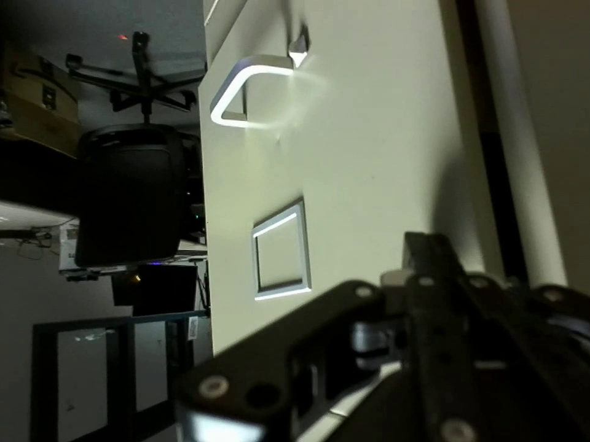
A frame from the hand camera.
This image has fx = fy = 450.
The distance between the lens and the spot at pixel <282, 58> is 28.3 cm.
From the lens, the spot at pixel <291, 204> is about 28.2 cm away.
The distance separating the spot at pixel <282, 58> and the spot at pixel <247, 376> is roughly 23.4 cm.
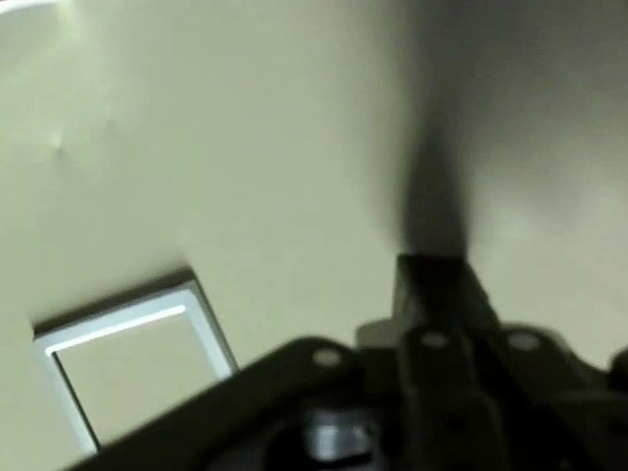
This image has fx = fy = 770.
The distance between the lens and the spot at pixel <621, 3> is 14.2 cm.
From the lens, the spot at pixel <219, 86> is about 18.8 cm away.
The distance separating the spot at pixel <621, 3> and the spot at pixel <183, 93> is roughly 10.3 cm.
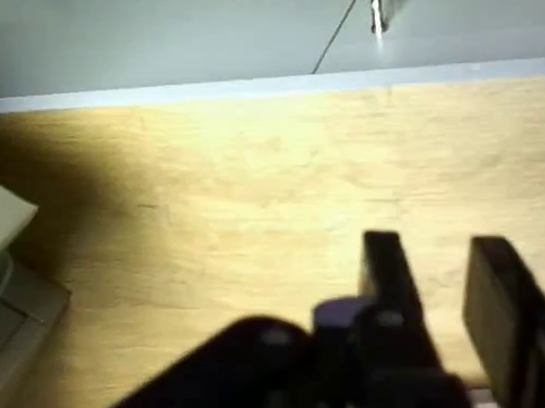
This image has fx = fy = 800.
The distance between the lens and the spot at pixel <496, 245> is 16.2 cm.
From the lens, the spot at pixel <520, 295> is about 14.1 cm away.
The distance separating the spot at pixel <182, 392> and the spot at pixel <0, 358> is roughly 38.0 cm.
